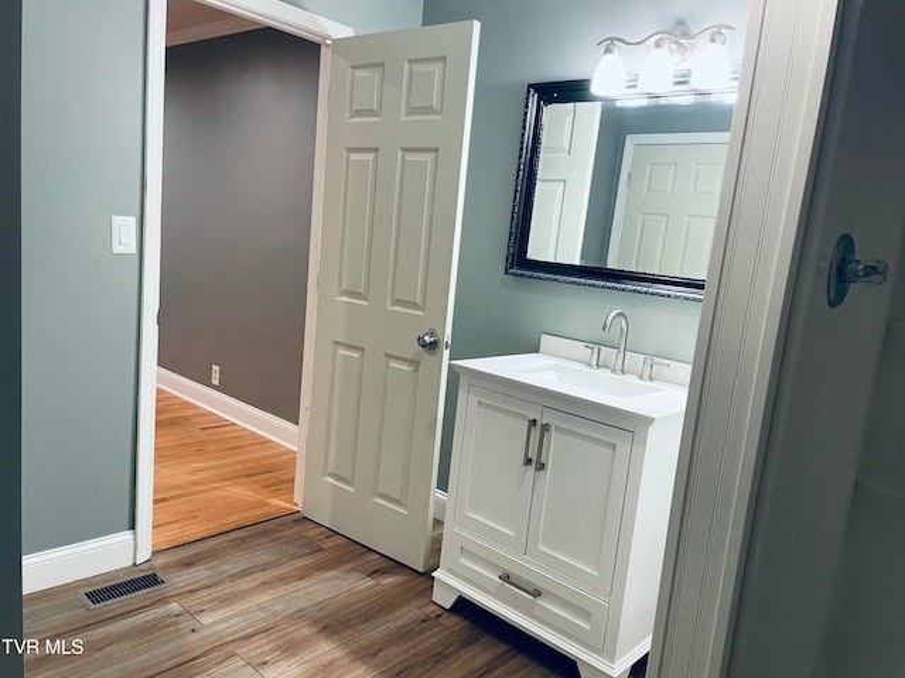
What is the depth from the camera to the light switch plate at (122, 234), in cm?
224.8
